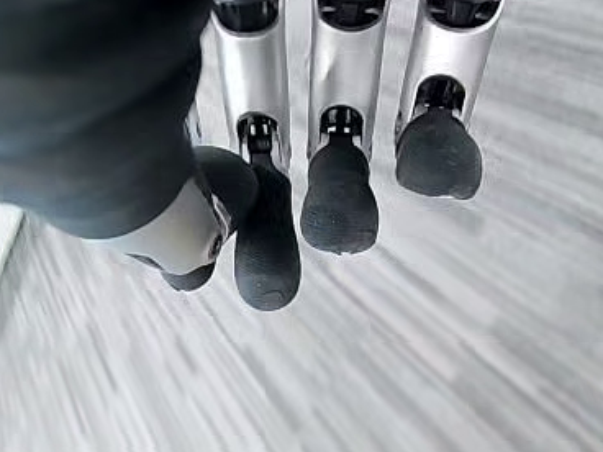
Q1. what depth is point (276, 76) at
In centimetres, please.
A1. Estimated at 13.0 cm.

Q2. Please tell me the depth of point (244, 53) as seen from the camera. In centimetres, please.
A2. 12.2 cm, roughly.

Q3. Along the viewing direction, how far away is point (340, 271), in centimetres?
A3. About 94.9 cm from the camera.

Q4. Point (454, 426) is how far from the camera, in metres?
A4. Roughly 0.766 m from the viewpoint.

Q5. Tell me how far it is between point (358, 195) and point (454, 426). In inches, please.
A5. Roughly 29.0 in.

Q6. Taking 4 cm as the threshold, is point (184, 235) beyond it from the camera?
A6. yes

